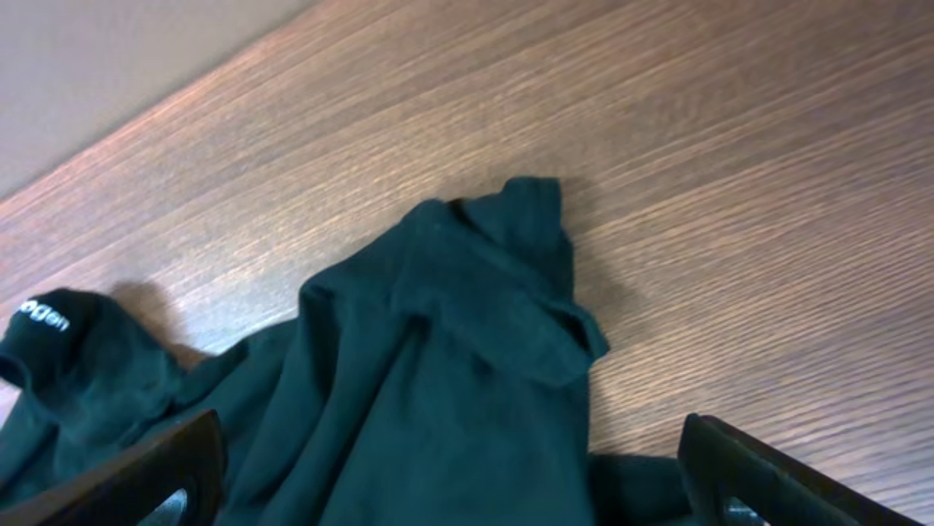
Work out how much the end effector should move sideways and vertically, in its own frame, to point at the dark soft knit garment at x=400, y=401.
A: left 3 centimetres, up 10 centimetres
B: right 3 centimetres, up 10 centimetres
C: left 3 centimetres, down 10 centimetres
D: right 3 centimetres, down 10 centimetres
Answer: C
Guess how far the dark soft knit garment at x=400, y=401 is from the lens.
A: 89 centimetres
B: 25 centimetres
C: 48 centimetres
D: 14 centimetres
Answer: B
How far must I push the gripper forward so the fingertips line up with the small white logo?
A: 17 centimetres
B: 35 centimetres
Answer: A
